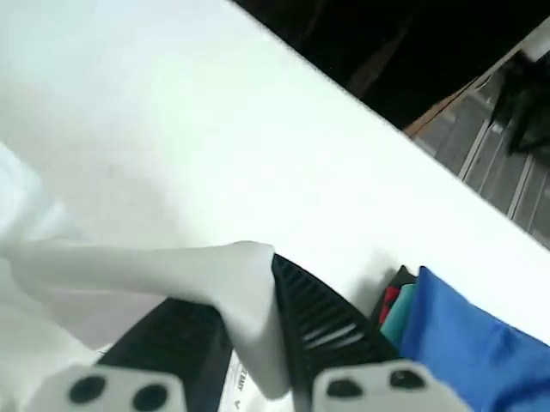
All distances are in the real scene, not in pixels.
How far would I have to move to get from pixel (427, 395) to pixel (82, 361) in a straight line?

277 millimetres

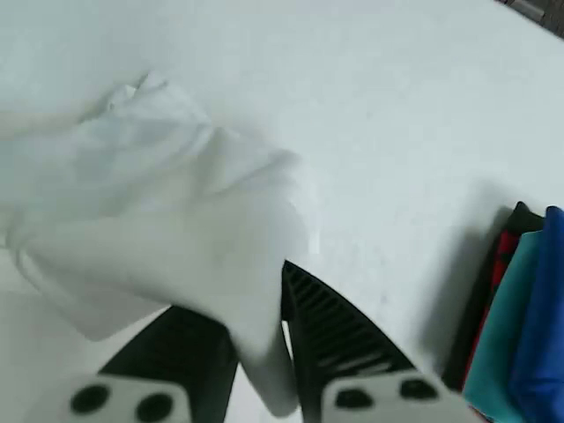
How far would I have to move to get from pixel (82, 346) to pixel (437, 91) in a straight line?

314 millimetres

